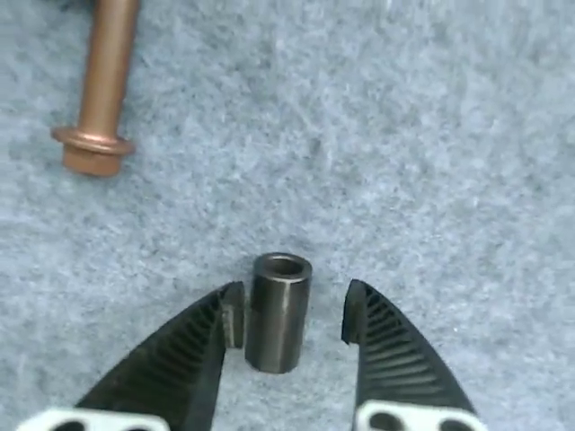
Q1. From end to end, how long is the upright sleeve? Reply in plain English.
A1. Measured end to end, the upright sleeve is approximately 3.4 centimeters.

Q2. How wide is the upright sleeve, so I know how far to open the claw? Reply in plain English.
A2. The upright sleeve is roughly 1.6 centimeters across.

